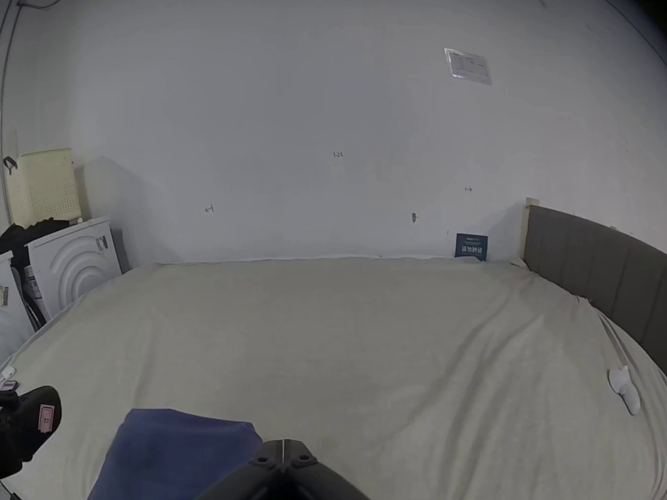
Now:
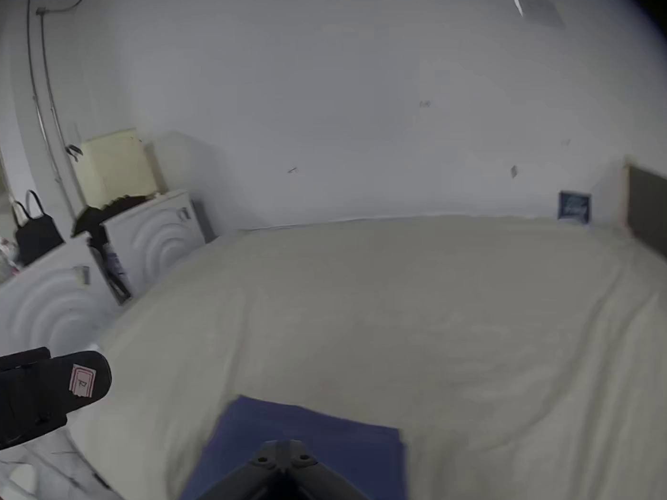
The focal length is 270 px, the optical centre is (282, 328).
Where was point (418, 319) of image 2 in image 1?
[301, 349]
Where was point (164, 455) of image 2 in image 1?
[80, 468]
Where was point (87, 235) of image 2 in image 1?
[11, 254]
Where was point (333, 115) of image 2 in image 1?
[252, 161]
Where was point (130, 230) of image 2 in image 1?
[50, 253]
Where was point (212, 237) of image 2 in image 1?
[127, 268]
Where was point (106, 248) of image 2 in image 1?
[26, 270]
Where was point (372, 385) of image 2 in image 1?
[257, 404]
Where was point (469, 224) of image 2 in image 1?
[364, 266]
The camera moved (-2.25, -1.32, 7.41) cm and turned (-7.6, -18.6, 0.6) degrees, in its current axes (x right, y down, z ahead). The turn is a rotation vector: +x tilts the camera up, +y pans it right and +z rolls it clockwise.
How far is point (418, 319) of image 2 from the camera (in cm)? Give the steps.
Same point in image 1: (301, 349)
Lens distortion: too large to triangulate
Estimated depth ≈ 42.3 cm
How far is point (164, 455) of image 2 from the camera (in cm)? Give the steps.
Same point in image 1: (80, 468)
Lens distortion: too large to triangulate
Estimated depth ≈ 34.6 cm
